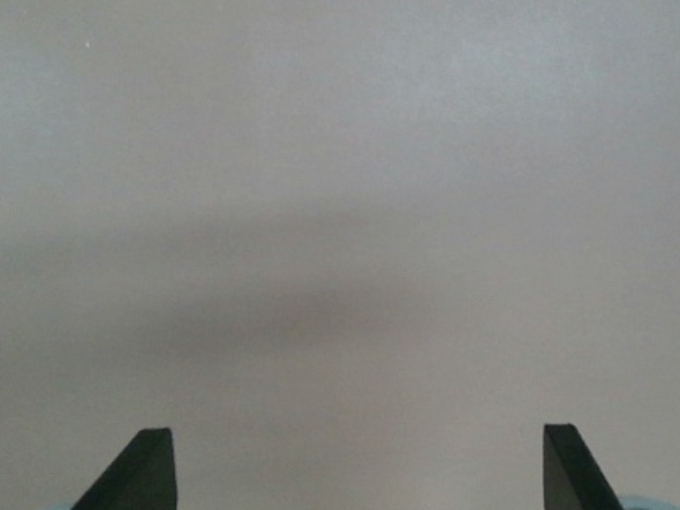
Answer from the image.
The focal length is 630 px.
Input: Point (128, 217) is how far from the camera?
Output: 63.7 cm.
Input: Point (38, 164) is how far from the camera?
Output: 63.5 cm.
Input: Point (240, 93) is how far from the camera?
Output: 60.3 cm.
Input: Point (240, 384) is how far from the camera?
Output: 65.8 cm.
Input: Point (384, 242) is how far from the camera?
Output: 61.6 cm.
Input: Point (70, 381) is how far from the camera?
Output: 67.5 cm.
